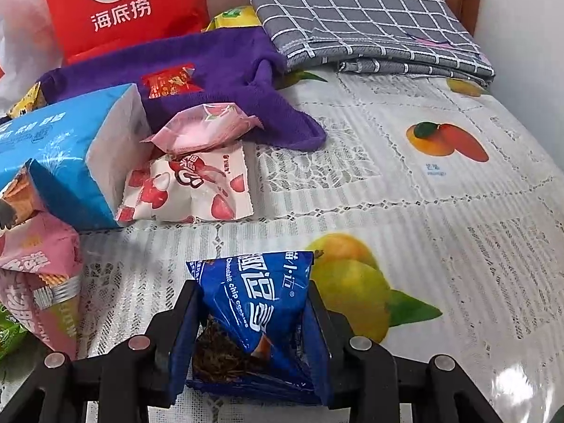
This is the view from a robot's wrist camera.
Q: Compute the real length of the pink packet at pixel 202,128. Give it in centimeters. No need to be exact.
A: Around 7 cm.
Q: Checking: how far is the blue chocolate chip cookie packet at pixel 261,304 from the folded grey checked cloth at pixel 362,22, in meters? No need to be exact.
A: Around 0.38 m.
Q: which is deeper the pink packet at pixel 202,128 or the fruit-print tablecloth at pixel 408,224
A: The pink packet.
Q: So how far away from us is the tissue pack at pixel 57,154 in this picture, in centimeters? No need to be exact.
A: Around 13 cm.
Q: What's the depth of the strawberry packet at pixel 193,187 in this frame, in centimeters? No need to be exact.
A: Around 15 cm.
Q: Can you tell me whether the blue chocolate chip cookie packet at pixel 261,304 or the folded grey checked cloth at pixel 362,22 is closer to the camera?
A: The blue chocolate chip cookie packet.
